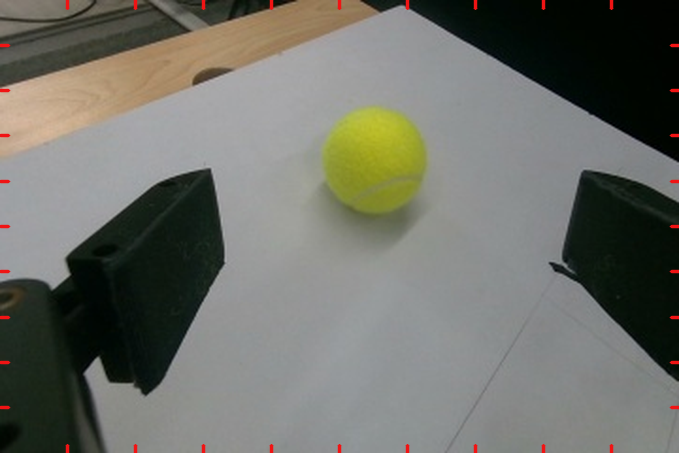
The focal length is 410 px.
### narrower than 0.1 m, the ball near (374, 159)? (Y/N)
Y

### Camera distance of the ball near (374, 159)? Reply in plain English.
Its depth is about 0.232 m.

